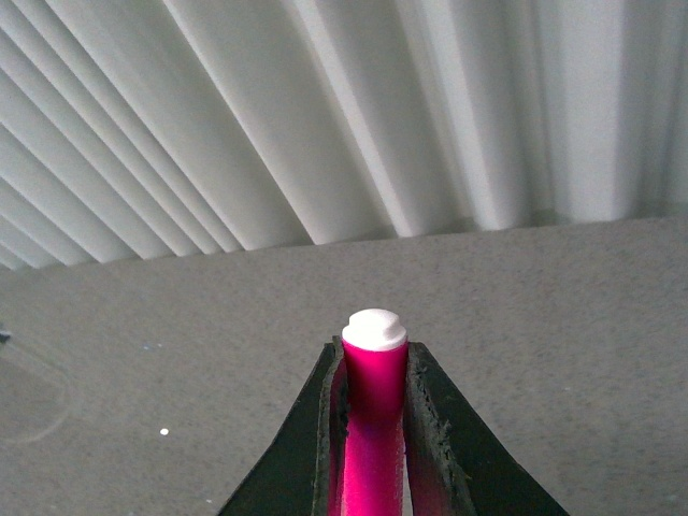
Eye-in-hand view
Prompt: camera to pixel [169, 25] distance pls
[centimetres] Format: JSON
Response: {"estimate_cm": 47.3}

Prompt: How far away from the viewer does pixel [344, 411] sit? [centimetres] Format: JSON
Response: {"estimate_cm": 8.1}

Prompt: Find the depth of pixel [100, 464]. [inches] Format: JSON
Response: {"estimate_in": 20.4}

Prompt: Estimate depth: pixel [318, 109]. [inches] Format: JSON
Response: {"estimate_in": 19.7}

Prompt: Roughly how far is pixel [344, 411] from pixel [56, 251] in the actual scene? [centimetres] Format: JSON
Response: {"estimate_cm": 105.3}

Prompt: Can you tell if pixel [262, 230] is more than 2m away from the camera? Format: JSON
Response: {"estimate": false}

